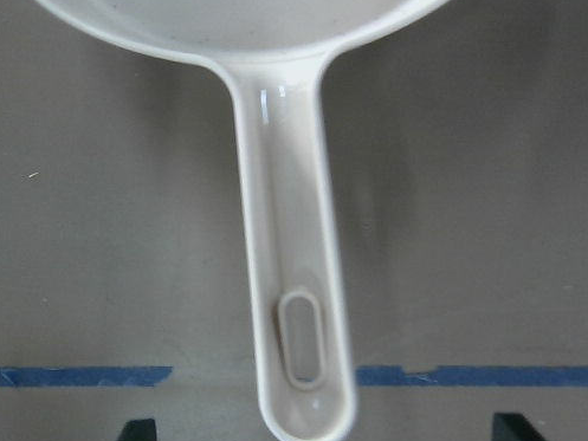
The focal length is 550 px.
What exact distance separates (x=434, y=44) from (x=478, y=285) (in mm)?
103

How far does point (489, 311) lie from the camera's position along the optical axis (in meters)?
0.240

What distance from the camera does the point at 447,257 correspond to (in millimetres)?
238

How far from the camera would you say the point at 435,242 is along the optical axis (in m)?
0.238

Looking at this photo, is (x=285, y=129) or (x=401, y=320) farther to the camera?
(x=401, y=320)

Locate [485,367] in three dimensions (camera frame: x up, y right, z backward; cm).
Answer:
(-6.4, 8.4, -24.2)

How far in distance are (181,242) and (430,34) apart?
5.36 inches

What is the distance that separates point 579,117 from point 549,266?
0.063 m

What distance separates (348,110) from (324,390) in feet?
0.380

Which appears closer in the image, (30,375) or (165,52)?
(165,52)

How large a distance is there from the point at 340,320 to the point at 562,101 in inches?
5.29

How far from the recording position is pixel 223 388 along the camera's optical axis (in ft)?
0.803

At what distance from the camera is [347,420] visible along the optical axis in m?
0.166

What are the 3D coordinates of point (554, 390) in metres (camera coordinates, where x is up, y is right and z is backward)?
(-0.075, 0.114, -0.243)

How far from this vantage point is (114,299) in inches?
9.52

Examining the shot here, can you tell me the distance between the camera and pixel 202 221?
0.238 meters

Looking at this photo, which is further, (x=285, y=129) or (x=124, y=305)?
(x=124, y=305)

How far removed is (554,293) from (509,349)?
31 mm

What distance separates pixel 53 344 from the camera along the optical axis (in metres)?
0.244

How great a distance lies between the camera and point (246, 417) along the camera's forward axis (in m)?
0.246

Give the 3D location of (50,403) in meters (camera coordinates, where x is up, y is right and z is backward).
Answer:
(-0.084, -0.111, -0.247)
